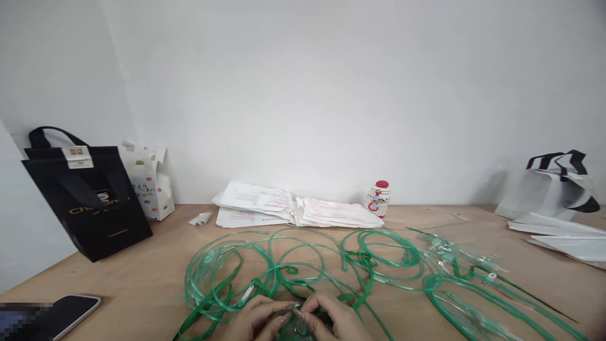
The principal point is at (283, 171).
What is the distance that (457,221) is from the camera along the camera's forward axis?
1.819 feet

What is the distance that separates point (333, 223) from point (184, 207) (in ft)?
1.885

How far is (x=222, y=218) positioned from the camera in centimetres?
48.4

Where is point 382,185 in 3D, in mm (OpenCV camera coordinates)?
(351, 64, 531)

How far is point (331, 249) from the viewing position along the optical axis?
1.271 ft

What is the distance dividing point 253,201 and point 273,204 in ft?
0.229

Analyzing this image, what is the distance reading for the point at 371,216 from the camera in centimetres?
50.1

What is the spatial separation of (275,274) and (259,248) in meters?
0.087

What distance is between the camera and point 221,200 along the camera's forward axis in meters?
0.474

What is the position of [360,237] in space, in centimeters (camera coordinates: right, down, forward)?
(22.7, 26.1, 44.2)

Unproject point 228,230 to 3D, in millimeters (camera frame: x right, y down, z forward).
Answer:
(-169, 240, 456)

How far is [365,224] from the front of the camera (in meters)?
0.453

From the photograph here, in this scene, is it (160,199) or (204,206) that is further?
(204,206)

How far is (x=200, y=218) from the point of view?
508 millimetres

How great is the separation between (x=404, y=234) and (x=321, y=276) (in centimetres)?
34.5

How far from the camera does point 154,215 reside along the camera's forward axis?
0.480 metres

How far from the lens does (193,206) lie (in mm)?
619

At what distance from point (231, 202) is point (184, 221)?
0.626 feet

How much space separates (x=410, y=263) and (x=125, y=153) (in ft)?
2.831
